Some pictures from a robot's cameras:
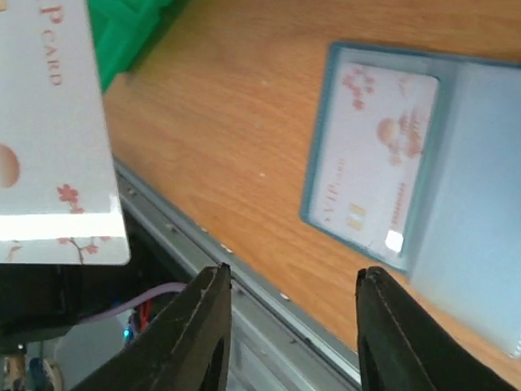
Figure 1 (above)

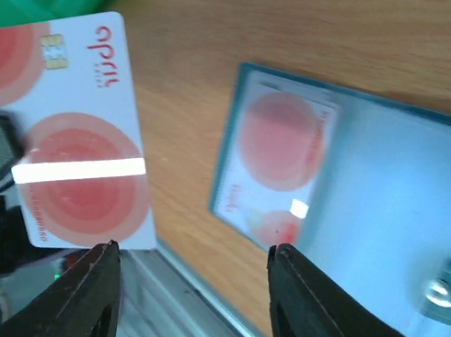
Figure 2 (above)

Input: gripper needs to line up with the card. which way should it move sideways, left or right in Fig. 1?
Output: left
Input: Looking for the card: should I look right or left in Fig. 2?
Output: left
